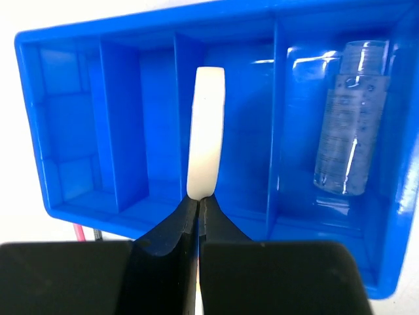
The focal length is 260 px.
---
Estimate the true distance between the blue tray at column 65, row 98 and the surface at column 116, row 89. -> ~8.1 cm
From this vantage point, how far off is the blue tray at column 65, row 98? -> That's 30.2 cm.
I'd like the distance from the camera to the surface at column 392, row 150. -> About 16.8 cm from the camera.
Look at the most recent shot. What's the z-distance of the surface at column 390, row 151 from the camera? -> It's roughly 17.2 cm from the lens.
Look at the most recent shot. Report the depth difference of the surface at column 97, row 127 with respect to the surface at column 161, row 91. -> The gap is 5.2 cm.
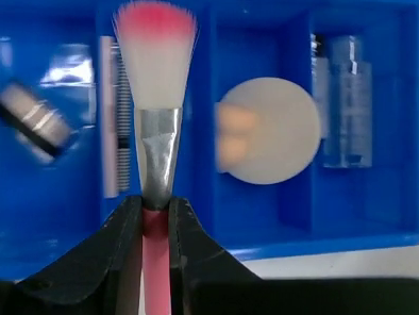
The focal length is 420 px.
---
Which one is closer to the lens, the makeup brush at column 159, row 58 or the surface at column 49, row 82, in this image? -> The makeup brush at column 159, row 58.
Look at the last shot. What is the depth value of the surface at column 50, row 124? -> Depth: 26.9 cm.
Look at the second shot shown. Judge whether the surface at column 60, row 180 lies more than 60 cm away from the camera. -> No.
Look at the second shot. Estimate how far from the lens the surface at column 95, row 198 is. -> It's roughly 33.4 cm from the lens.
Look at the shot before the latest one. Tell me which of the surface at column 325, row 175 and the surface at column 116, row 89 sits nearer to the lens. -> The surface at column 325, row 175 is nearer the lens.
